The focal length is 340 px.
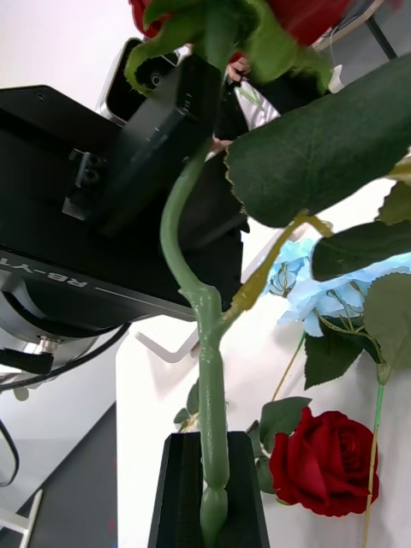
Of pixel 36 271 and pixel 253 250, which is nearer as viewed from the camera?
pixel 36 271

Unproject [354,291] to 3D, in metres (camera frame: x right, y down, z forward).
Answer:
(0.128, 0.014, 0.280)

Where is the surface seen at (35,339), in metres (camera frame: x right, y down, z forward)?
(-0.093, 0.036, 0.188)

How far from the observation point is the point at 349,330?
0.299 m

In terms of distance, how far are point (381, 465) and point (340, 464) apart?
5.6cm

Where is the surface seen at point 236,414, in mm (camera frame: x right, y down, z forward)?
(47, 183, 440)

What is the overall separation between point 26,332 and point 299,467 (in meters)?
0.219

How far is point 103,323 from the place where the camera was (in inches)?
6.58

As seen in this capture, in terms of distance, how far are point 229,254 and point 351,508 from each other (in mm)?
225

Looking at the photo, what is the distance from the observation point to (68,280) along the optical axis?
4.74 inches

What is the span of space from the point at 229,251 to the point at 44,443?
3159mm

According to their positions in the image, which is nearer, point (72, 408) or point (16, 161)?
point (16, 161)

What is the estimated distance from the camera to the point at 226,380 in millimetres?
505

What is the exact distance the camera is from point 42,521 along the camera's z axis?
2.400 m

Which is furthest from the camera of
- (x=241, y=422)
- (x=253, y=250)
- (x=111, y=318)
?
(x=253, y=250)

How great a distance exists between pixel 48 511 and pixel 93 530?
83.3 centimetres

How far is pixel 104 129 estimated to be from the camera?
13.1cm

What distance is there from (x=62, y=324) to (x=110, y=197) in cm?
9.0

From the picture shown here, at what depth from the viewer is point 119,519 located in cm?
48.5

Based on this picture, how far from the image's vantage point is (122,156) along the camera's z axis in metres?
0.109

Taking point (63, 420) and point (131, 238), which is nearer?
point (131, 238)

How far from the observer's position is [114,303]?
145 millimetres

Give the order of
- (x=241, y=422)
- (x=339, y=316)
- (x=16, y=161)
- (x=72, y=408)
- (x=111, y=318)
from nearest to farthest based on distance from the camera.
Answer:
(x=16, y=161) → (x=111, y=318) → (x=339, y=316) → (x=241, y=422) → (x=72, y=408)
